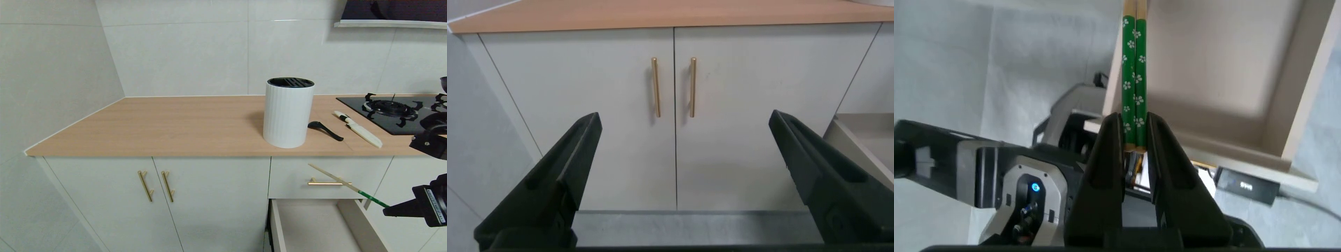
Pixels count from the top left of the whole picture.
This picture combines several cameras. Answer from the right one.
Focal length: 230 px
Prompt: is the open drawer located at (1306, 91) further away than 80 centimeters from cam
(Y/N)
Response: N

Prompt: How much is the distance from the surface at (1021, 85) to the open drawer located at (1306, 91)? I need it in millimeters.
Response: ~1066 millimeters

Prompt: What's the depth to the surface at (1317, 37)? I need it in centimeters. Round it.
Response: ~38 centimeters

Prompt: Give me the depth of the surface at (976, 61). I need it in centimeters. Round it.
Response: ~109 centimeters

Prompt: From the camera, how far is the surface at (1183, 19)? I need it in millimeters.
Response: ~539 millimeters

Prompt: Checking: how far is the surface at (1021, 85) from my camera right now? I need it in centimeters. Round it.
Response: ~110 centimeters

